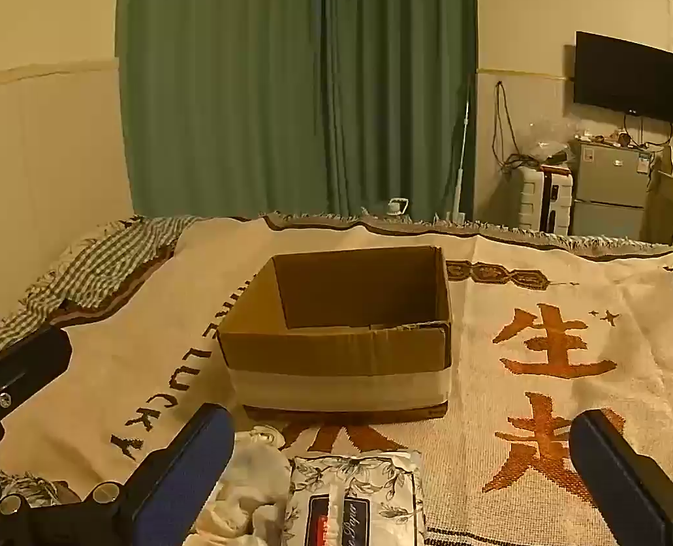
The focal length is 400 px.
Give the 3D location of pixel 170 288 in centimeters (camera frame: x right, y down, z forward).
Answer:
(-26.9, 2.2, 60.8)

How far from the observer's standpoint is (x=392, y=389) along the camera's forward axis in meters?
0.347

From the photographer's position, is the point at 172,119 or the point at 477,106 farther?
the point at 477,106

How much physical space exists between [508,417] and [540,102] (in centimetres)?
211.2

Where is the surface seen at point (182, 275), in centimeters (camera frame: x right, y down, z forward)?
(-25.9, 0.2, 63.9)

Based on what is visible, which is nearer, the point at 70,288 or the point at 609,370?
the point at 609,370

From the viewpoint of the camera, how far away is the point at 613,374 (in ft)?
1.204

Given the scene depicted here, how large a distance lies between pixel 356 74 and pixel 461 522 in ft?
7.956

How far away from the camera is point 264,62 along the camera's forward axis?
1.658 meters

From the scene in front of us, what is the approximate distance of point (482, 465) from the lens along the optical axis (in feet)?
0.941

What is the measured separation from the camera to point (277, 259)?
51.4 centimetres

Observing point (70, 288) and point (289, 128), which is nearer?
point (70, 288)

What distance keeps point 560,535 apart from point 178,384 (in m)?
0.453

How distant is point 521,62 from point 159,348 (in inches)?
88.00

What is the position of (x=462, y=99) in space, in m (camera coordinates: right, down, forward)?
(0.702, -1.029, 2.116)

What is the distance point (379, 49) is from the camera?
2141 mm

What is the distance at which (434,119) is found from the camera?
2211 mm

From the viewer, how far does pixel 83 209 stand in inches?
33.82

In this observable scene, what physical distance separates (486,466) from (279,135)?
6.073 feet

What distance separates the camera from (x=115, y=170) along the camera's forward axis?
95.0cm

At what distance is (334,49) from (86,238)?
1933 millimetres

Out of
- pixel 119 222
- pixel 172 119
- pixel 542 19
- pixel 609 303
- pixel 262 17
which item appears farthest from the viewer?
pixel 542 19

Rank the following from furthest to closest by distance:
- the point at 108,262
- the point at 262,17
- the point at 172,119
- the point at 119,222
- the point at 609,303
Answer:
the point at 262,17
the point at 172,119
the point at 119,222
the point at 108,262
the point at 609,303
